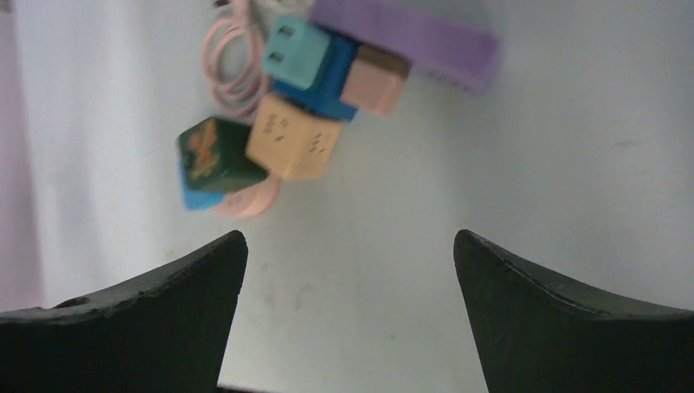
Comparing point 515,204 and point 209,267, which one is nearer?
point 209,267

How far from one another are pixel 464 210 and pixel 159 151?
0.40 m

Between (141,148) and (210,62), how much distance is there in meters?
0.17

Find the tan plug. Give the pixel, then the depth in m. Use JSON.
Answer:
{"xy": [295, 137], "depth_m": 0.282}

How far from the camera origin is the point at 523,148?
262 mm

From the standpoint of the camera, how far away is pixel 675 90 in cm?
22.0

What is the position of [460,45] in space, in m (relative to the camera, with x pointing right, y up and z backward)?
(0.074, 0.102, -0.236)

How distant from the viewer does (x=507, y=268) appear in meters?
0.10

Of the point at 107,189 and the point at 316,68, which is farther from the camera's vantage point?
the point at 107,189

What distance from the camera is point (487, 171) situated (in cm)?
27.4

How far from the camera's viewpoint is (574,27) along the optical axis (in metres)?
0.24

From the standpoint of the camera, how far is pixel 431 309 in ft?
0.98

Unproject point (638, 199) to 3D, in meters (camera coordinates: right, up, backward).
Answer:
(0.191, -0.002, -0.230)

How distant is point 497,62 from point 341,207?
18.0 cm

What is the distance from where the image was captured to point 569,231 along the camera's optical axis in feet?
0.82

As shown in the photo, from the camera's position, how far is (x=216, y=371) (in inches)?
4.70

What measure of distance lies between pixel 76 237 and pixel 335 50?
0.58 meters

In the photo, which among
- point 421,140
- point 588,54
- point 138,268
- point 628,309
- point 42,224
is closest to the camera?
point 628,309

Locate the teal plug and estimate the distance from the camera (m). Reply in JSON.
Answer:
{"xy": [297, 51], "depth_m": 0.238}
